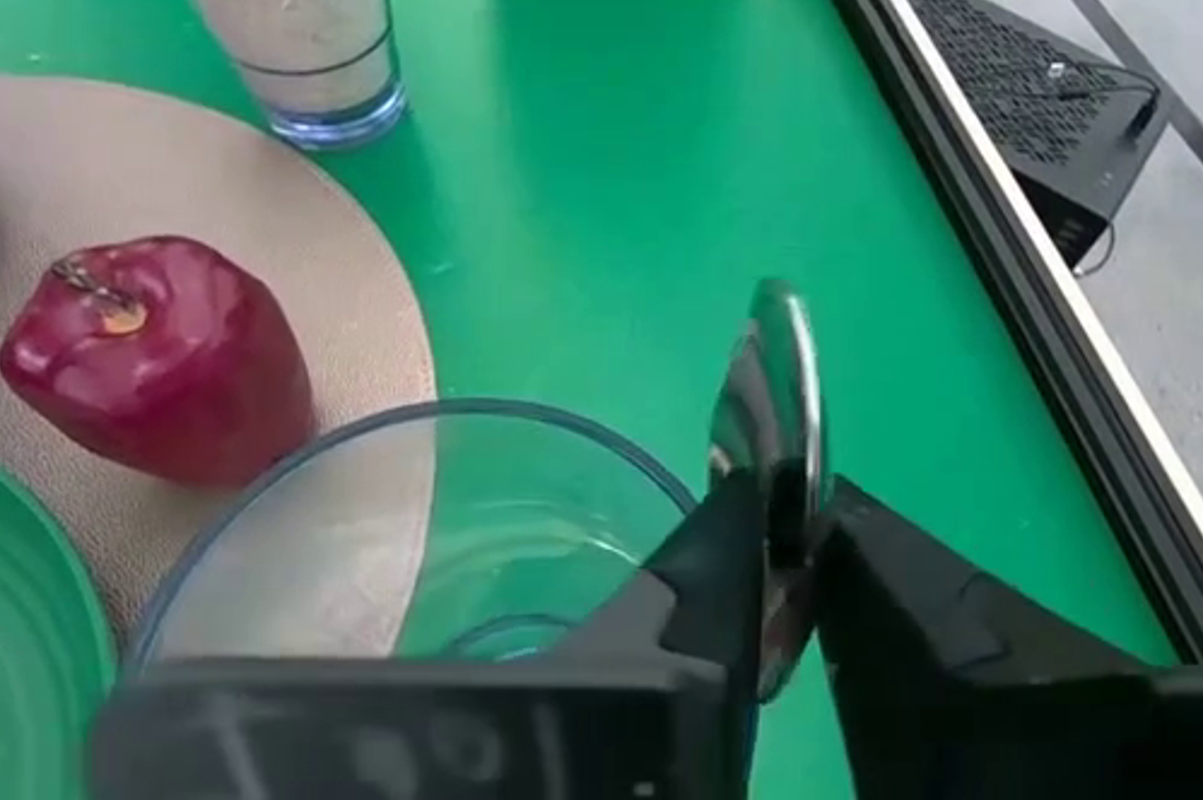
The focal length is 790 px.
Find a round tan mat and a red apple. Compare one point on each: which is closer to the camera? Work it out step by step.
Round tan mat: pixel (331, 295), depth ≈ 30.6 cm
Red apple: pixel (155, 360), depth ≈ 20.2 cm
Compare the depths: 20.2 < 30.6
Answer: red apple
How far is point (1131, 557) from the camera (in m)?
0.285
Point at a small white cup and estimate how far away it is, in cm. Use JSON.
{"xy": [290, 18], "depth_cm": 28.5}
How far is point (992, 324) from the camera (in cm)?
33.5
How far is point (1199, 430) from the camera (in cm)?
135.3
